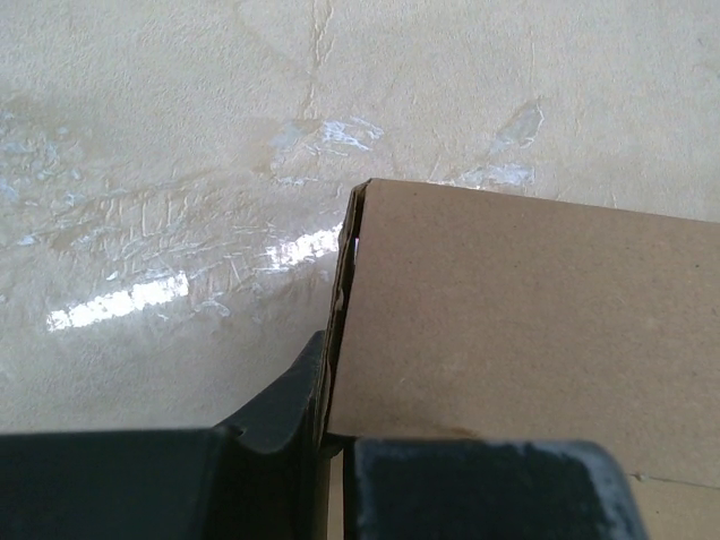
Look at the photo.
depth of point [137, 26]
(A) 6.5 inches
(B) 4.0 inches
A
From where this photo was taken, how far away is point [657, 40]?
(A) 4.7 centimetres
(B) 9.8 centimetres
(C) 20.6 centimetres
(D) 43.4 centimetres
C
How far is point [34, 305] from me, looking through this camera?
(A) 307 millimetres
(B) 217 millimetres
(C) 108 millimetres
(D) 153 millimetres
D
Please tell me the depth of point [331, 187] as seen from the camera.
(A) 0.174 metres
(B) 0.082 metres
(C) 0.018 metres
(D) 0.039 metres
A
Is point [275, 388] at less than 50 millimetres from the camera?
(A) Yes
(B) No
B
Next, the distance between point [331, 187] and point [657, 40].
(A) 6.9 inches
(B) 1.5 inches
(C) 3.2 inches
A
